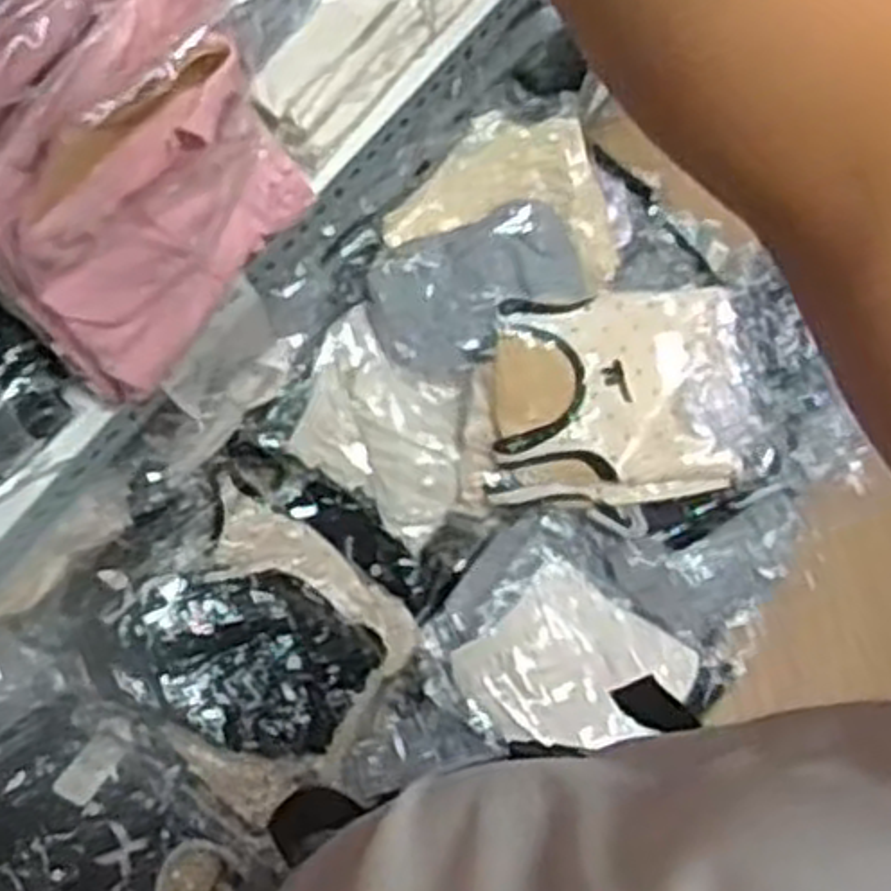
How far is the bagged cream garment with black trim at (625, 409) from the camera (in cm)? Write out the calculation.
Edge pixels: (490, 419), (761, 419)
Physical size ≈ 28.3 cm
Size in the image = 761 − 490 = 271 px
Focal length ≈ 1230 px
Depth = focal length × physical size / size in the image = 1230 × 28.3 / 271 = 128.4 cm
